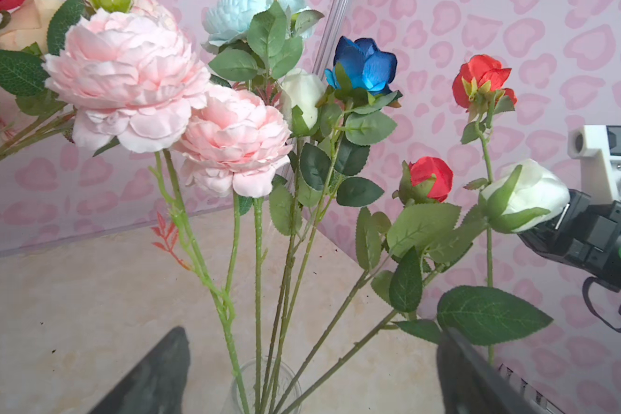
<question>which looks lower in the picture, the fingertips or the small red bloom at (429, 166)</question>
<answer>the fingertips</answer>
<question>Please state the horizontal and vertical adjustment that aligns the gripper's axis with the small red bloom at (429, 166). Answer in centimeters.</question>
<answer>right by 14.3, down by 7.7</answer>
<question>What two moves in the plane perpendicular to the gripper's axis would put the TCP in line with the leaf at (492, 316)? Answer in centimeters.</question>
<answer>right by 12.7, down by 9.6</answer>
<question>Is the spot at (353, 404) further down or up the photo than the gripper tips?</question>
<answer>down</answer>
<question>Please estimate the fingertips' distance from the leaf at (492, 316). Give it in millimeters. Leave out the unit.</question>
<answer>181</answer>
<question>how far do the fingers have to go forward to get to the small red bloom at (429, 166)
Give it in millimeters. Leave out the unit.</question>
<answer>262</answer>
